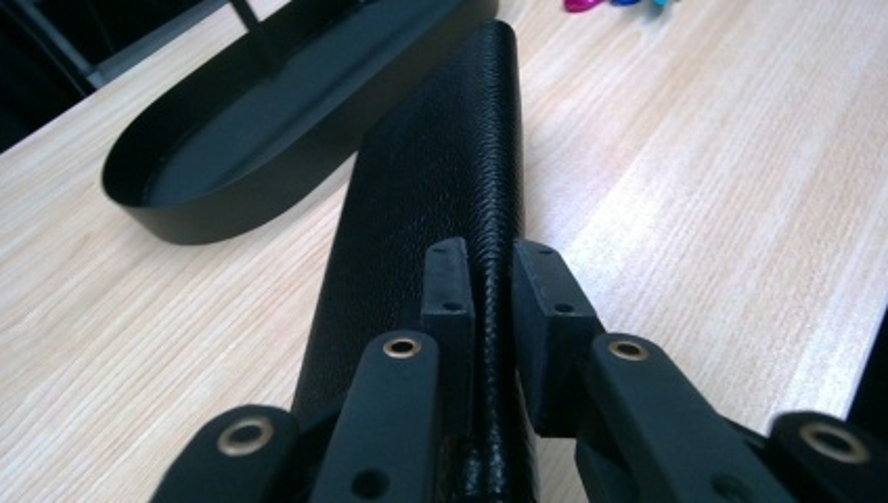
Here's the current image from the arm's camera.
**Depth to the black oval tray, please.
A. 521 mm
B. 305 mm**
B

